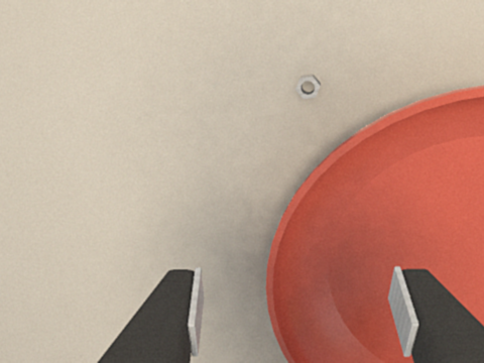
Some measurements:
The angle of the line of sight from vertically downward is 27 deg.
